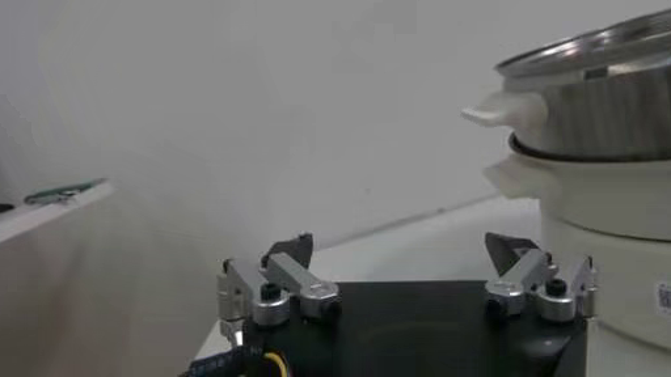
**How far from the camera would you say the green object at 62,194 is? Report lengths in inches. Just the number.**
19.8

